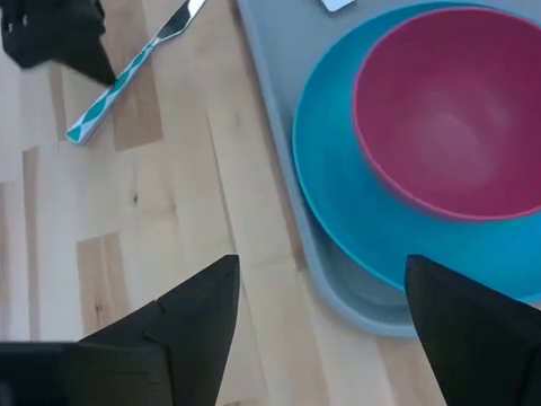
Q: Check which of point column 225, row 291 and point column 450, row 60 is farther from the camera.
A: It's point column 450, row 60.
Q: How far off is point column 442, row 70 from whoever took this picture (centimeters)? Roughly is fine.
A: About 28 cm.
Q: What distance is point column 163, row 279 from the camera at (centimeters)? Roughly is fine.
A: Depth: 30 cm.
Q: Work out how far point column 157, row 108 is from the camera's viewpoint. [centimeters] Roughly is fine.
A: That's 35 cm.
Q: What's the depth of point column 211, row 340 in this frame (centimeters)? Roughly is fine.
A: The camera is 8 cm from point column 211, row 340.
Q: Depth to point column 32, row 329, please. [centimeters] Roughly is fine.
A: I'd estimate 30 cm.
